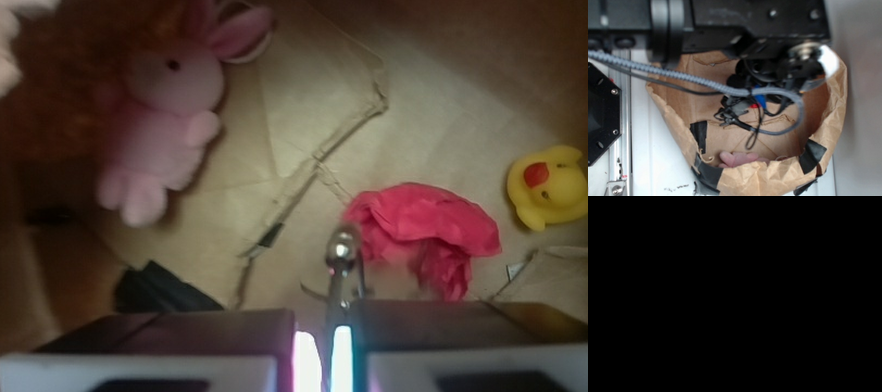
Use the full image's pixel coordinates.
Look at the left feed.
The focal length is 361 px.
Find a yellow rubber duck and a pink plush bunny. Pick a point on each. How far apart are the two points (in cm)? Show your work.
Yellow rubber duck: pixel (551, 187), depth ≈ 12.5 cm
Pink plush bunny: pixel (172, 106), depth ≈ 14.0 cm
Offset across the image ≈ 14.4 cm
Depth offset = 14.0 − 12.5 = 1.5 cm
Total distance = √(offset across the image² + depth offset²) = √(14.4² + 1.5²) = 14.5 cm
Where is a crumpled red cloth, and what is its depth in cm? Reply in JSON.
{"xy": [427, 229], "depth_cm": 11.7}
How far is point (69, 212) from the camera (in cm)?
17.0
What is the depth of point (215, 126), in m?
0.150
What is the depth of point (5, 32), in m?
0.064
